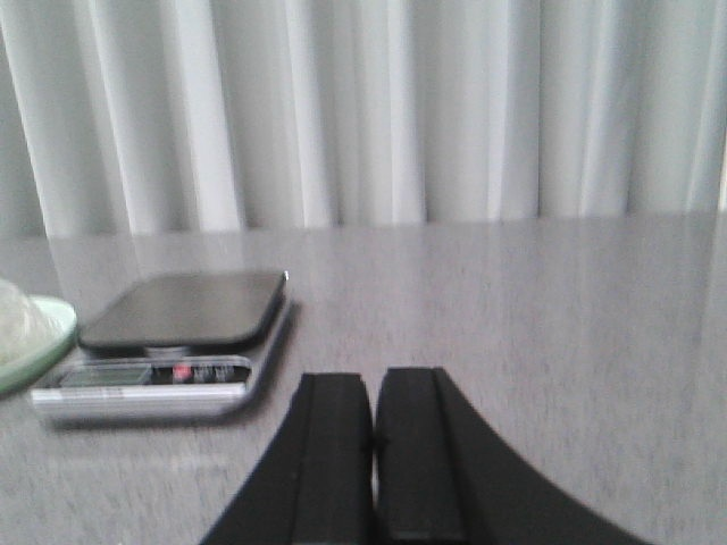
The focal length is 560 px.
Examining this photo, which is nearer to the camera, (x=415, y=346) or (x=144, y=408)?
(x=144, y=408)

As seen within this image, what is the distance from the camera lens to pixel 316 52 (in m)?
0.749

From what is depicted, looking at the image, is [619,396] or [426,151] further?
[426,151]

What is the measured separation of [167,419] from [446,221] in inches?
21.21

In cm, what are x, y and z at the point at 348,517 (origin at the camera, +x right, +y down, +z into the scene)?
(-0.2, 3.3, 7.2)

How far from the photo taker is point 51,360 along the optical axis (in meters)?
0.442

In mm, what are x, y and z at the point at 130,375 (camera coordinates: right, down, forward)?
(-156, 78, 381)

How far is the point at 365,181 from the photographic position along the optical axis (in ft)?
2.649

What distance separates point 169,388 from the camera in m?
0.363

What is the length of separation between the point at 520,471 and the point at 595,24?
2.505 ft

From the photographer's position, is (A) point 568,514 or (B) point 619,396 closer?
(A) point 568,514

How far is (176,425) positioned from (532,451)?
21.9 centimetres

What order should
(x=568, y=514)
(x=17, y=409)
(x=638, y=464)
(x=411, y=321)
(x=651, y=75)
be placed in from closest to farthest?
(x=568, y=514), (x=638, y=464), (x=17, y=409), (x=411, y=321), (x=651, y=75)

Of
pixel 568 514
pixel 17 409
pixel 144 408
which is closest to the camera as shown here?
pixel 568 514

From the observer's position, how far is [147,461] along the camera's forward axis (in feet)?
1.079

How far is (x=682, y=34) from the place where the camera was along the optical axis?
0.721 meters

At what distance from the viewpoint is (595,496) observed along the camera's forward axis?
28.4 cm

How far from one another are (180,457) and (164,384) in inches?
2.21

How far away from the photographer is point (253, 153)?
2.661 ft

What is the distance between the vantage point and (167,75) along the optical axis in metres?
0.791

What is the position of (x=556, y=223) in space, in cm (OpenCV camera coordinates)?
(27.1, -5.0, 77.7)

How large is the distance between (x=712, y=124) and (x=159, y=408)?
2.491 ft

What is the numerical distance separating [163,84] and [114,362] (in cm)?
52.3
